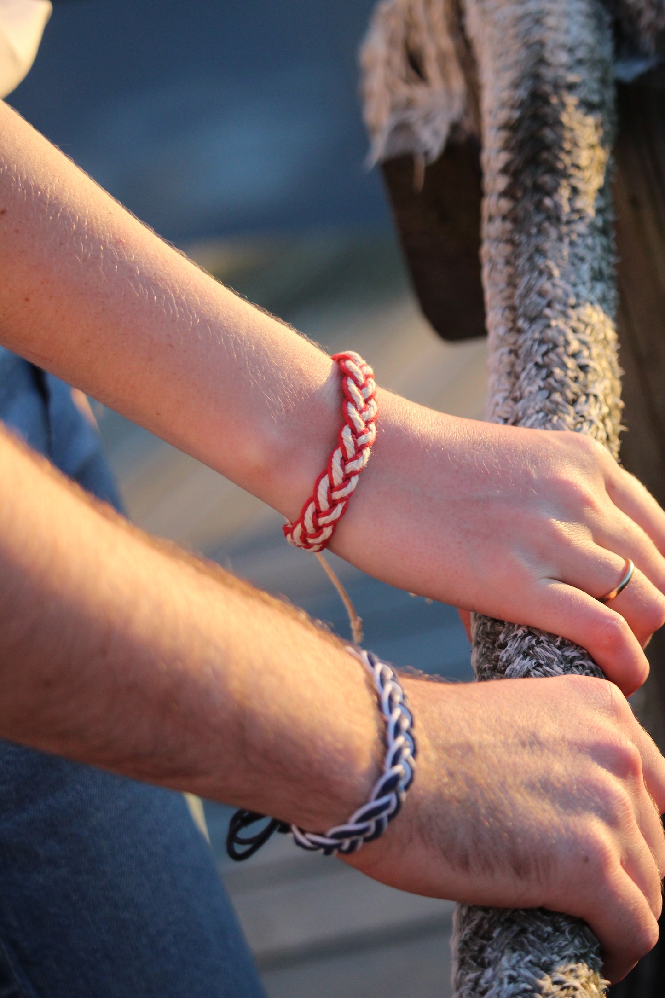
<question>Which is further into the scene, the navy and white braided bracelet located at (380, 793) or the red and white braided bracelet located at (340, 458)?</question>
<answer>The red and white braided bracelet.</answer>
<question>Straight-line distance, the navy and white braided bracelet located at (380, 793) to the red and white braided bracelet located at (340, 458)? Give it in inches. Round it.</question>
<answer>Approximately 5in.</answer>
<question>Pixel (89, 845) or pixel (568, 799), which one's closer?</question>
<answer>Pixel (568, 799).</answer>
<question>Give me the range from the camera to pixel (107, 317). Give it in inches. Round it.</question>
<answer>Approximately 14in.</answer>
